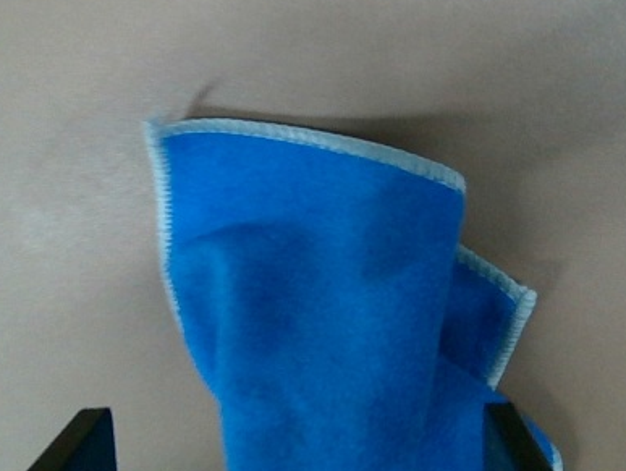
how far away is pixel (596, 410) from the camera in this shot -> Maybe 233 mm.
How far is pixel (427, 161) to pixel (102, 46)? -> Roughly 126 mm in a straight line.
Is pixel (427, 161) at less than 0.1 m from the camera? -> no
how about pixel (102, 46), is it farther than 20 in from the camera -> no
